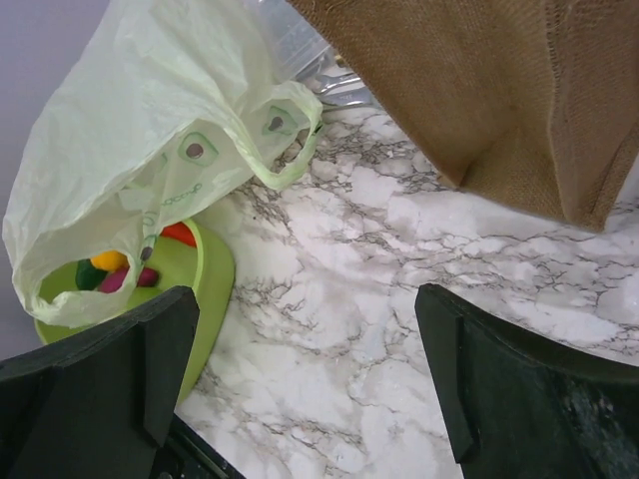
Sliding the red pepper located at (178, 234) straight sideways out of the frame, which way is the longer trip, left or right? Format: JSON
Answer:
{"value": "right"}
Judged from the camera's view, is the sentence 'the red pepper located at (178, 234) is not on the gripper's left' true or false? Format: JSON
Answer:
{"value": "false"}
